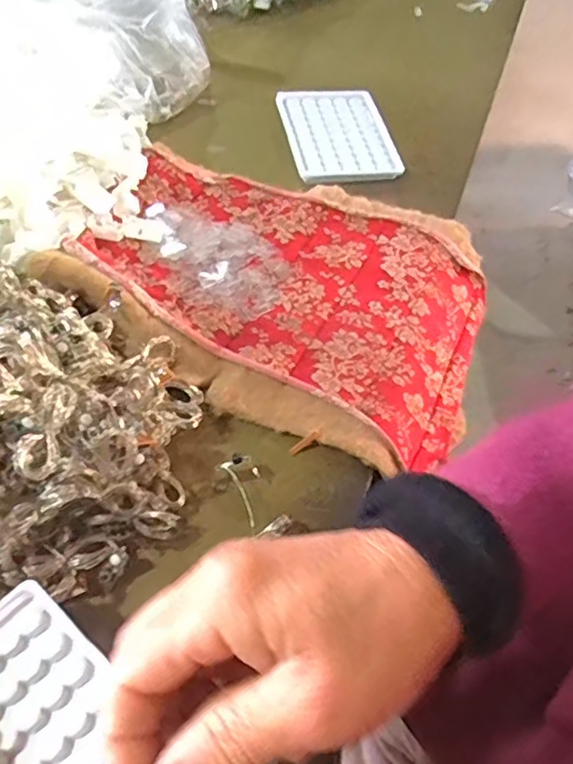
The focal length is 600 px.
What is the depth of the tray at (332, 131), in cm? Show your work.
Endpoints: (277, 94), (403, 173)
Physical size ≈ 14.3 cm
Size in the image = sqrt((403 - 277)^2 + (173 - 94)^2) = 149 px
Depth = focal length * physical size / size in the image = 600 * 14.3 / 149 = 57.6 cm
